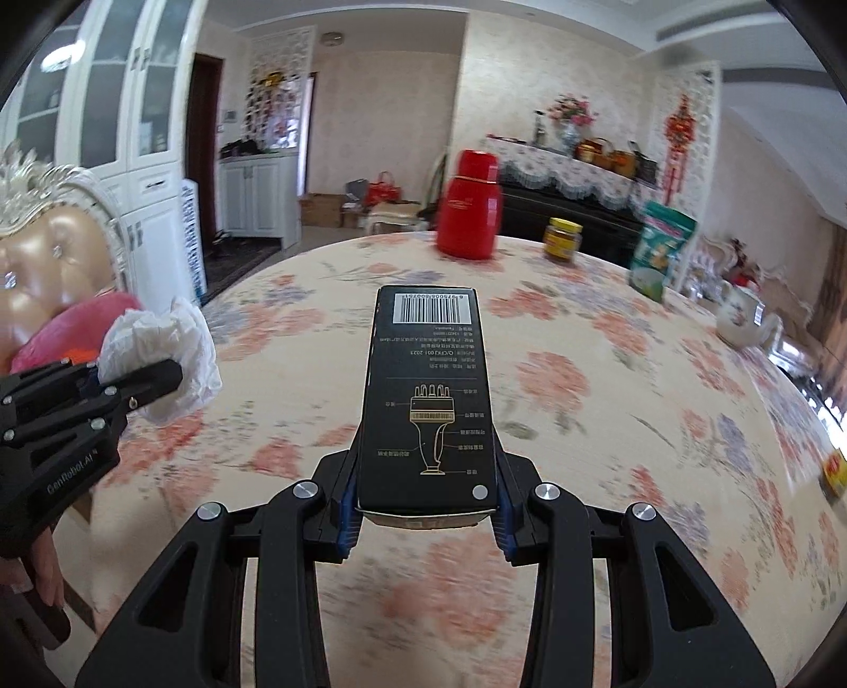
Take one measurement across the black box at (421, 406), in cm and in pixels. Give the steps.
Physical span ≈ 3.7 cm
Opposite edges: (363, 406), (490, 406)
Apparent span = 490 − 363 = 127 px
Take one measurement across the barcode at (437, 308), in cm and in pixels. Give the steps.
Physical span ≈ 2.7 cm
Opposite edges: (394, 308), (469, 309)
Apparent span = √((469 − 394)² + (309 − 308)²) = 75 px
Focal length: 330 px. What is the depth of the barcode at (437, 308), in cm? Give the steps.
Distance from the camera = focal length × physical span ÷ apparent span = 330 × 2.7 ÷ 75 = 11.9 cm
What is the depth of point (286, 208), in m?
2.81
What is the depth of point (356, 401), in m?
0.28
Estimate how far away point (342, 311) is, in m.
0.41
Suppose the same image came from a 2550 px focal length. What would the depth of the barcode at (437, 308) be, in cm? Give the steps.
Distance from the camera = focal length × physical span ÷ apparent span = 2550 × 2.7 ÷ 75 = 91.8 cm
